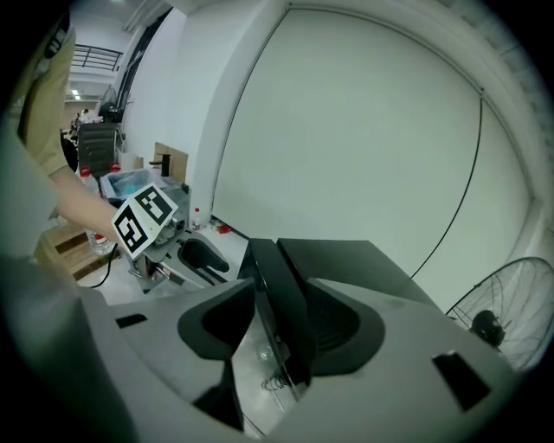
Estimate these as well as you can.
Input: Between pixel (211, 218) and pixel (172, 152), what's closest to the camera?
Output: Pixel (172, 152).
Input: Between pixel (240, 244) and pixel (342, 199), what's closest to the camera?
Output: Pixel (342, 199).
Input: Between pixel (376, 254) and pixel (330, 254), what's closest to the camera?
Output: Pixel (330, 254).
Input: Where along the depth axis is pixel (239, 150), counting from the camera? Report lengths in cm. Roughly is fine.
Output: 86 cm.
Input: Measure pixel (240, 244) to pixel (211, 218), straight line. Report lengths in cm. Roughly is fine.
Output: 39 cm.
